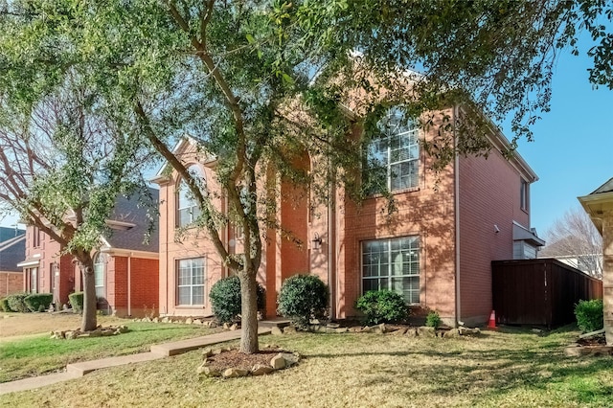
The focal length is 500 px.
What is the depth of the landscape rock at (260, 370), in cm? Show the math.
Opposite edges: (250, 370), (273, 370)
Physical size ~ 38.3 cm
Apparent size = 273 - 250 = 23 px
Depth = focal length * physical size / apparent size = 500 * 38.3 / 23 = 832.6 cm
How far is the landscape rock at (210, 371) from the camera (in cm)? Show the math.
Opposite edges: (197, 368), (220, 374)
Physical size ~ 39.6 cm
Apparent size = sqrt((220 - 197)**2 + (374 - 368)**2) = 24 px
Depth = focal length * physical size / apparent size = 500 * 39.6 / 24 = 825.0 cm
